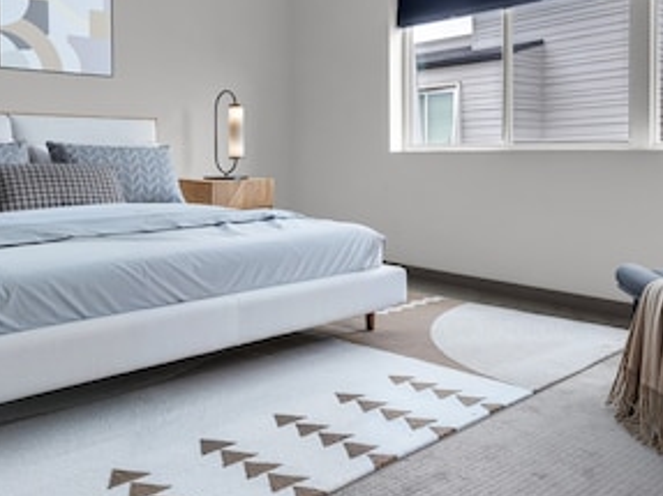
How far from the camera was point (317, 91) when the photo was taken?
5.84 meters

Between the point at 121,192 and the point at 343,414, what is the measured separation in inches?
85.7

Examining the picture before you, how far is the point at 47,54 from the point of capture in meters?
4.80

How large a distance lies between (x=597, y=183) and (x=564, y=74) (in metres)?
0.79

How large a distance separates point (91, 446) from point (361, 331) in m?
1.63

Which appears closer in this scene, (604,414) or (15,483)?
(15,483)

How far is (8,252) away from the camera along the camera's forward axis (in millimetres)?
2579

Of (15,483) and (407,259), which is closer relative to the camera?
(15,483)

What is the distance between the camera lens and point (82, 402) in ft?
8.97

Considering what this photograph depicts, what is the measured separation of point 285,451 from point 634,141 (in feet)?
8.78

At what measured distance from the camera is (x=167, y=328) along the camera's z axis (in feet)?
8.76

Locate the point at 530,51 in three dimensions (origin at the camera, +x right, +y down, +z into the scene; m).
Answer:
(1.31, -1.30, 4.42)

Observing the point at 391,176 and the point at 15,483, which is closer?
the point at 15,483

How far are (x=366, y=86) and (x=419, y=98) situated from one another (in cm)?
45

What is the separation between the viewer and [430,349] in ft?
10.9

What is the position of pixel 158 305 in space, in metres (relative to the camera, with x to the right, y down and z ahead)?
(-0.63, 0.20, 2.69)

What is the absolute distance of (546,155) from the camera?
4175 mm

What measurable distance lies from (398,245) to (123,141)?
2.11 meters

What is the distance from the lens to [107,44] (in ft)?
16.6

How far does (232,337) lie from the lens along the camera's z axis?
289 centimetres

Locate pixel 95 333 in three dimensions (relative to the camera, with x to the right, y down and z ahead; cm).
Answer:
(-79, 28, 249)

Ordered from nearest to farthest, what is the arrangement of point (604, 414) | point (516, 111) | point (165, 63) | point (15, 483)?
point (15, 483)
point (604, 414)
point (516, 111)
point (165, 63)

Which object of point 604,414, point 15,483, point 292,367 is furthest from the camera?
point 292,367
